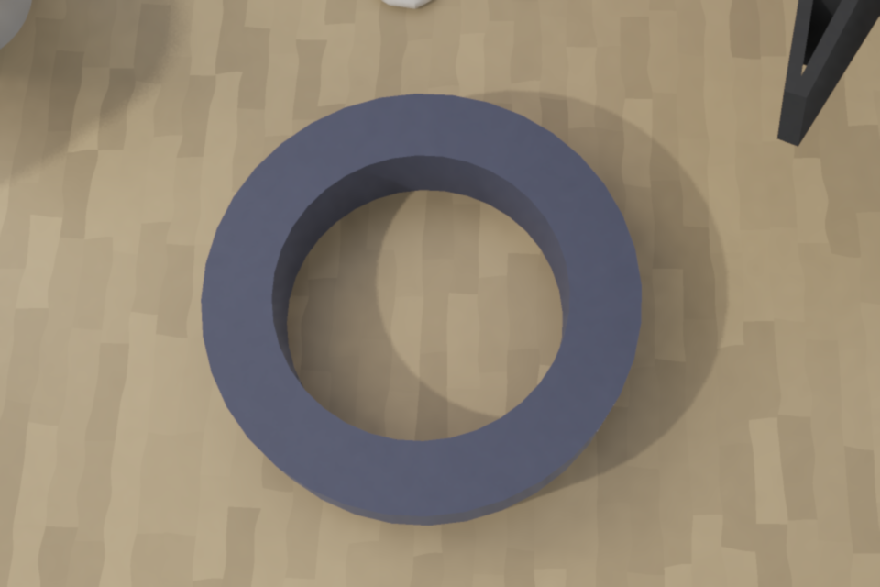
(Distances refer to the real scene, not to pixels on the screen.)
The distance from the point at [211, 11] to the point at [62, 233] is 0.081m.
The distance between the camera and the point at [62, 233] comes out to 0.313m.
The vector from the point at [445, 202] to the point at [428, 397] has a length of 0.057m.
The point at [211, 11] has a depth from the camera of 0.333m.
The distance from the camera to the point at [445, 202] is 0.312m.
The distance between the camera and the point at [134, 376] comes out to 0.300m.
